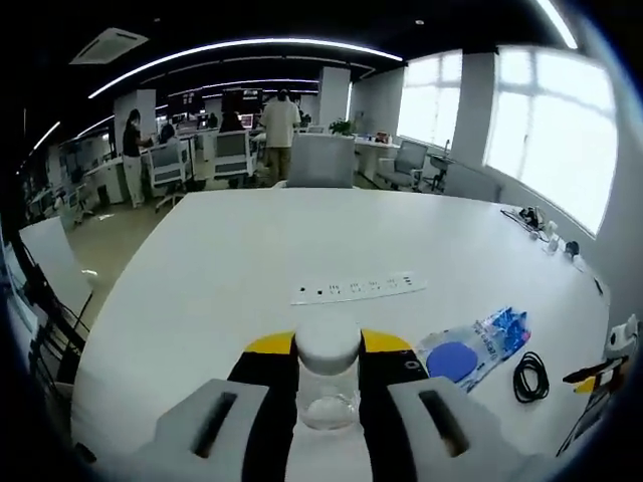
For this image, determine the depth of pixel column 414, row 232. Roughly 642 millimetres.
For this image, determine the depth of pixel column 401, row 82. Roughly 3493 millimetres.
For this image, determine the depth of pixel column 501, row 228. Roughly 774 millimetres.
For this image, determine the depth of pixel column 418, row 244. Roughly 578 millimetres.
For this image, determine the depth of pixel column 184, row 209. Roughly 649 millimetres.
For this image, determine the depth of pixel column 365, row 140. Roughly 3301 millimetres.
